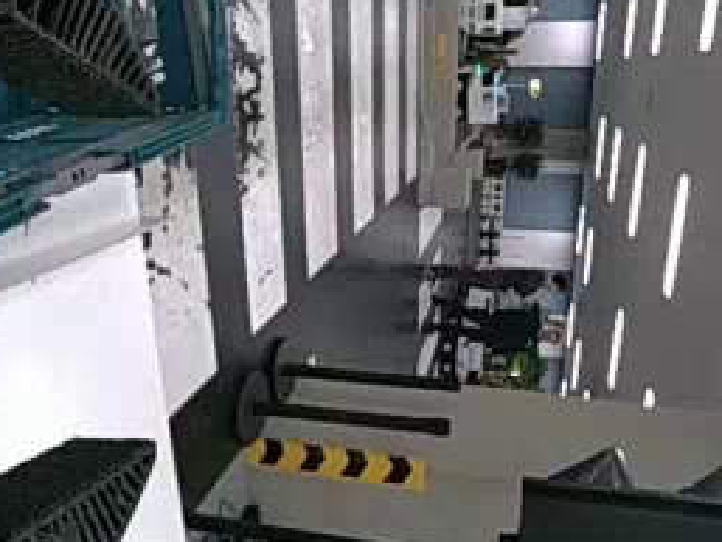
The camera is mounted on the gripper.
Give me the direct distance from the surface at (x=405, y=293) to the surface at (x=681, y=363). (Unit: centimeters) 266.7 centimeters
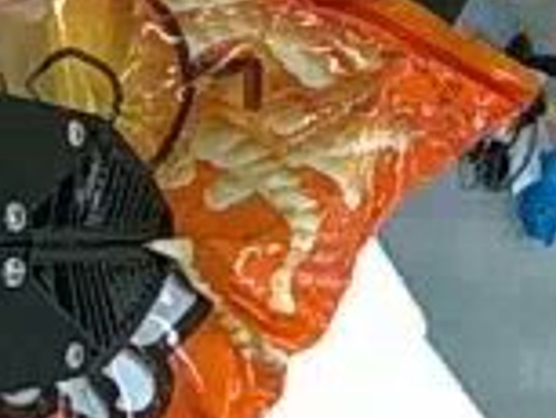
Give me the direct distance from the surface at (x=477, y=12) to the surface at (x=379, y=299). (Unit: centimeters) 183.4 centimeters
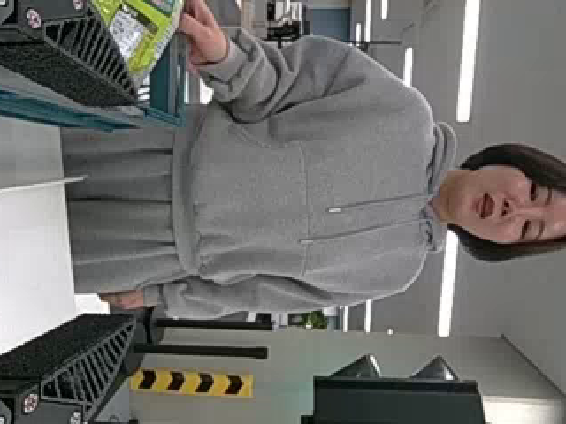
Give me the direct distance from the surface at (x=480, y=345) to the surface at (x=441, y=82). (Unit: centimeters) 309.9 centimeters
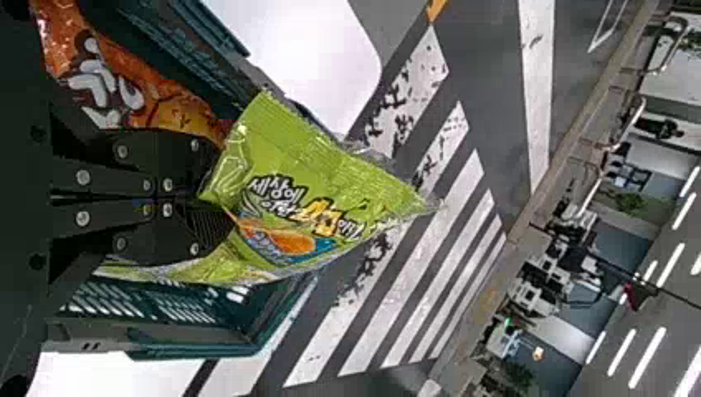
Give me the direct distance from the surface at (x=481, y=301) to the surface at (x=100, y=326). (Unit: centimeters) 666.2 centimeters
